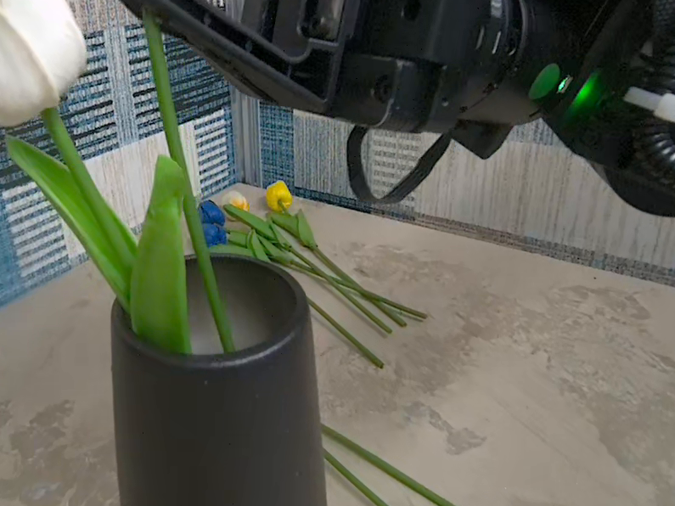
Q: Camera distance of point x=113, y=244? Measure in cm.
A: Estimated at 16.9 centimetres.
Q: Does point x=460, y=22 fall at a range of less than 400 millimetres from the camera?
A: yes
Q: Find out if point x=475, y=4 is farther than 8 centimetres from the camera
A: yes
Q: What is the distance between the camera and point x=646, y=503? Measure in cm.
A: Approximately 42.9 centimetres.
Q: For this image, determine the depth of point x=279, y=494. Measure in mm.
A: 203 millimetres, roughly.
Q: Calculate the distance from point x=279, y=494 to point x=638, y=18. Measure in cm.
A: I'd say 21.4 centimetres.
